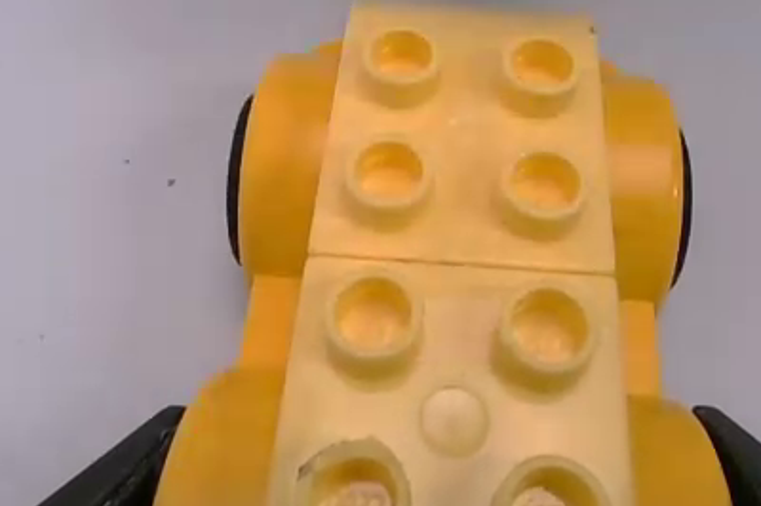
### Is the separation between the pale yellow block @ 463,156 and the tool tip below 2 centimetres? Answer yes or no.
no

